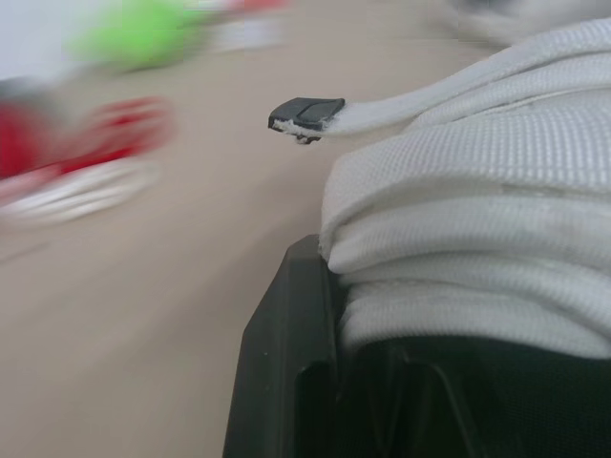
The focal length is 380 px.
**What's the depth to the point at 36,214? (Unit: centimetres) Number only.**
23

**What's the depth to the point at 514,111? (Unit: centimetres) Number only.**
6

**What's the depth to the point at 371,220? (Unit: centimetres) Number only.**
6

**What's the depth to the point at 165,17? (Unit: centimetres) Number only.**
36

